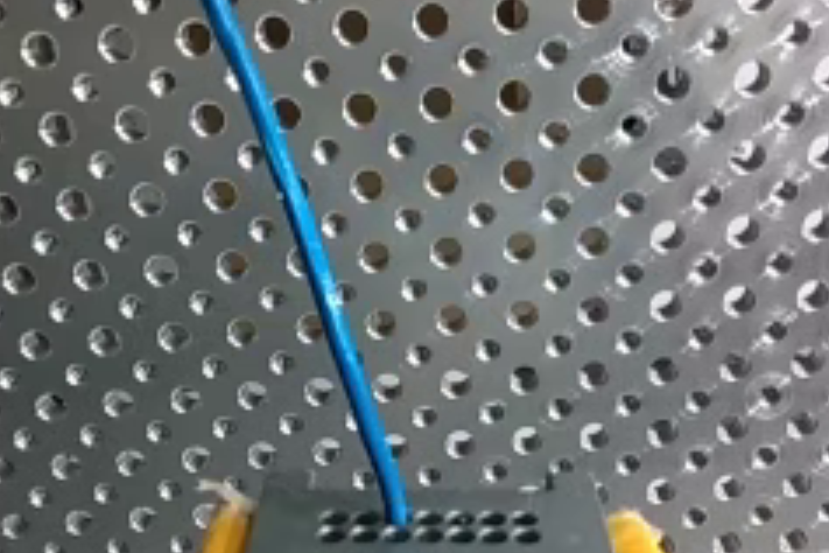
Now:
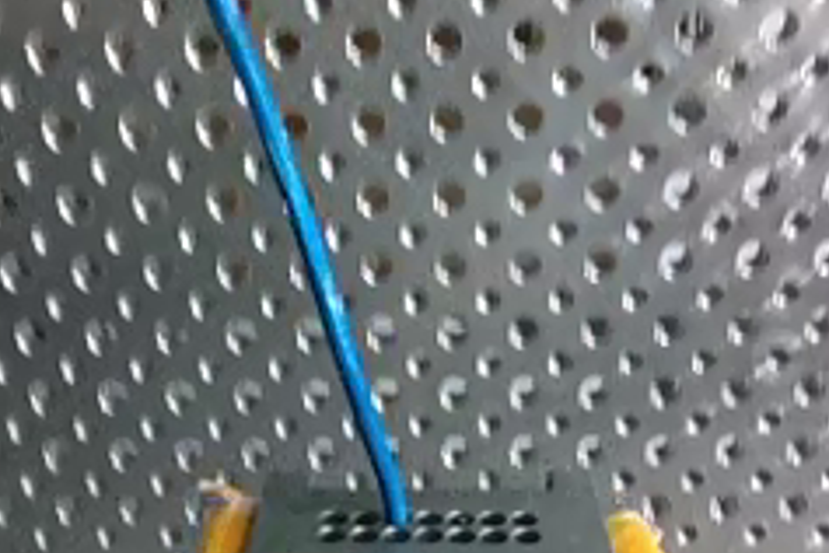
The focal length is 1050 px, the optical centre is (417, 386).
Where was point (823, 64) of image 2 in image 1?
[793, 117]
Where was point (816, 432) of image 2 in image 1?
[810, 466]
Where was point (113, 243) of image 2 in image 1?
[129, 313]
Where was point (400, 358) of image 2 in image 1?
[406, 410]
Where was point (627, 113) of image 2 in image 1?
[611, 171]
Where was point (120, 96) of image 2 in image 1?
[132, 175]
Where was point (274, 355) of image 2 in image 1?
[285, 414]
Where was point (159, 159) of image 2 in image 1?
[170, 232]
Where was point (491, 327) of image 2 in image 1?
[492, 377]
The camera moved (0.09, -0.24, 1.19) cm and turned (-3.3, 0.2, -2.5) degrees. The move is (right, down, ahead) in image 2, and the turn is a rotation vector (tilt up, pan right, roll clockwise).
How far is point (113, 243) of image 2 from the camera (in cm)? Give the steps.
Match in image 1: (129, 313)
Lens distortion: small
Corrected for the turn = (129, 313) rotated by (3.3, -0.2, 2.5) degrees = (128, 239)
Parallax in x = 128 - 113 = 15 px
Pixels from centre = 128 - 417 = -289 px
Depth = (focal length · move right - pixels from centre · move ahead) / parallax = (1050 · 0.09 - (-289) · 1.19) / 15 = (94.5 - (-343.91)) / 15 = 438.41 / 15 = 29.2 cm
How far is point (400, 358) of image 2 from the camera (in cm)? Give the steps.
Match in image 1: (406, 410)
Lens distortion: small
Corrected for the turn = (406, 410) rotated by (3.3, -0.2, 2.5) degrees = (403, 349)
Parallax in y = 349 - 358 = -9 px, too small to triangulate
Depth by eye ≈ 29.9 cm
